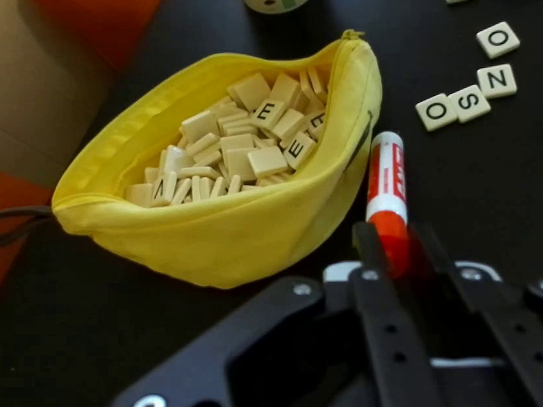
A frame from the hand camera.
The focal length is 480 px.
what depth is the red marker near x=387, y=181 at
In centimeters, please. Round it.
20
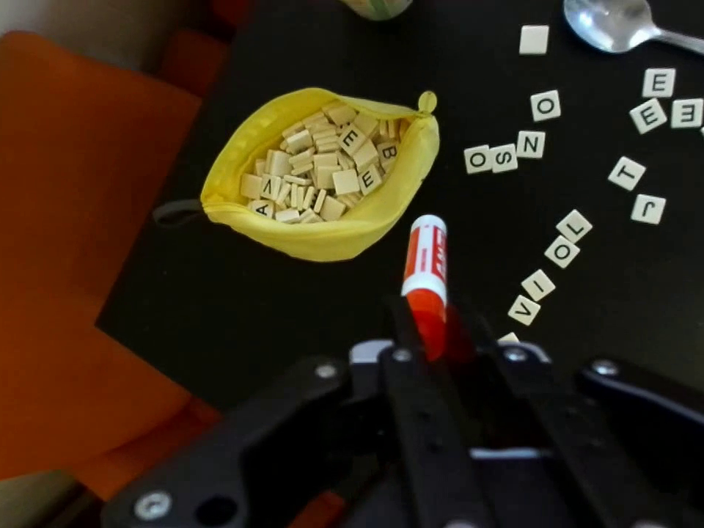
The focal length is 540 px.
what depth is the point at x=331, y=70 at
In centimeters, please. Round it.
44
